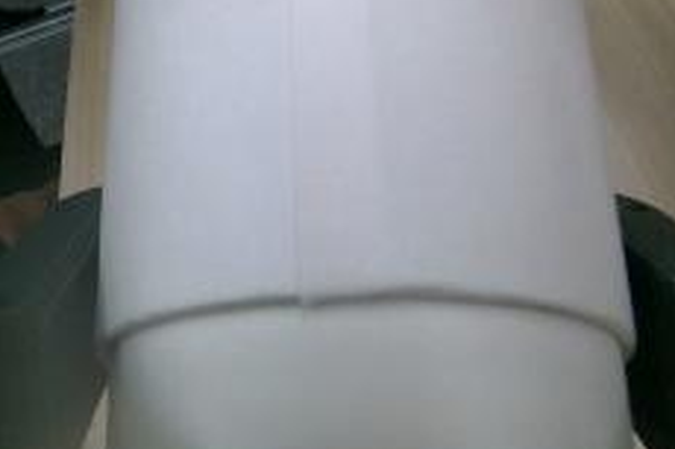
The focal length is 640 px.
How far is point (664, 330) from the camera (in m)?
0.067
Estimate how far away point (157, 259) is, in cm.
6.0
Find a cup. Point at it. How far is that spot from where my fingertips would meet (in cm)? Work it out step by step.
Where the fingertips would meet: at (340, 224), depth ≈ 11.2 cm
Cup: at (359, 130), depth ≈ 5.7 cm
Ahead = object depth − fingertip depth = 5.7 − 11.2 = -5.5 cm
Right of the fingertips ≈ -0.3 cm
Down from the fingertips ≈ -1.2 cm
Distance = √(ahead² + right² + down²) = √((-5.5)² + (-0.3)² + (-1.2)²) = 5.6 cm
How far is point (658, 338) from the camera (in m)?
0.068
